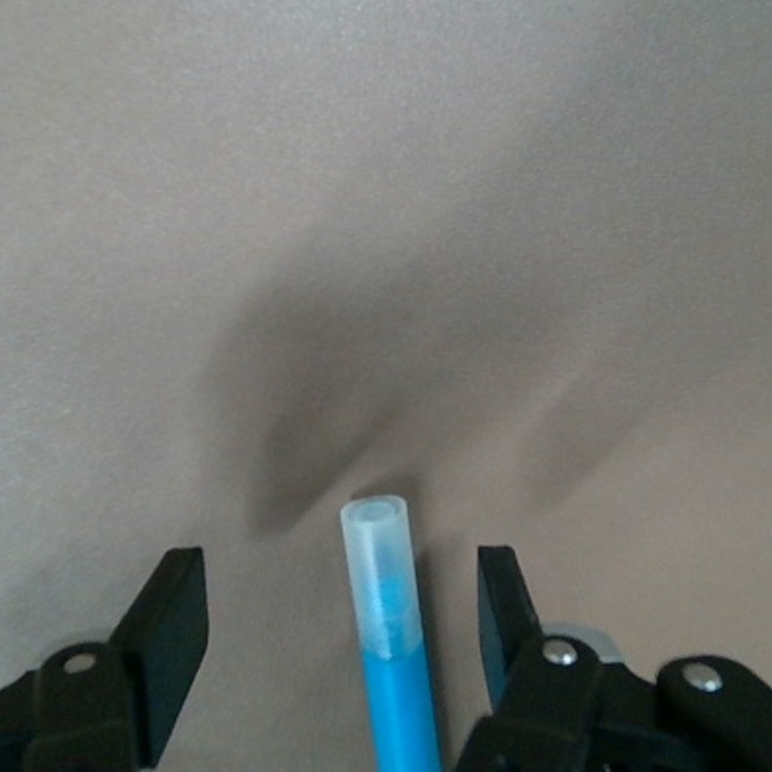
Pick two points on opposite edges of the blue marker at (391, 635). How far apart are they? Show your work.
Physical size ~ 1.4 cm
Endpoints: (359, 640), (421, 632)
Size in pixels = sqrt((421 - 359)**2 + (640 - 632)**2) = 63 px
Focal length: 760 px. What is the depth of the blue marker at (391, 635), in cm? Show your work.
Distance from the camera = focal length * physical size / size in pixels = 760 * 1.4 / 63 = 16.9 cm
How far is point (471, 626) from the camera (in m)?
0.18
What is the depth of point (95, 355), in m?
0.17
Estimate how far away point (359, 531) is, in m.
0.17
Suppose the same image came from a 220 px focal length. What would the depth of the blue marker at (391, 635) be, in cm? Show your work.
Distance from the camera = focal length * physical size / size in pixels = 220 * 1.4 / 63 = 4.9 cm
